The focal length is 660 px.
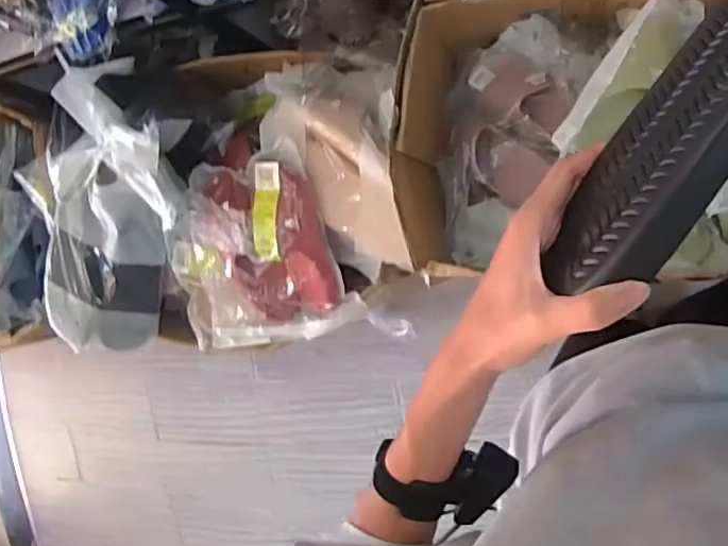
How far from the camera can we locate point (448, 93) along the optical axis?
1093 millimetres

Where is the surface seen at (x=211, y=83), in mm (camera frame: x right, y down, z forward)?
(-311, -342, 1199)

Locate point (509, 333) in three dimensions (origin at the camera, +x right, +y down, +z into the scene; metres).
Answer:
(0.081, 0.034, 0.361)

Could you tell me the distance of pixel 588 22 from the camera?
0.94 m

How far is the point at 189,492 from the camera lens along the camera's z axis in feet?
6.34

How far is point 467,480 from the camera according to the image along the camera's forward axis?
1.477 feet

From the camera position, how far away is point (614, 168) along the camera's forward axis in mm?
356

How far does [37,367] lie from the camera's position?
212.0cm

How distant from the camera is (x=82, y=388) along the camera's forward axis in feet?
6.79

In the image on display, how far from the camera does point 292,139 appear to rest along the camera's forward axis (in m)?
1.00

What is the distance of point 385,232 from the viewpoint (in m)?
1.01

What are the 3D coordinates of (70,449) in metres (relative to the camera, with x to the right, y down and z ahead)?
(-1.099, 0.627, 2.122)
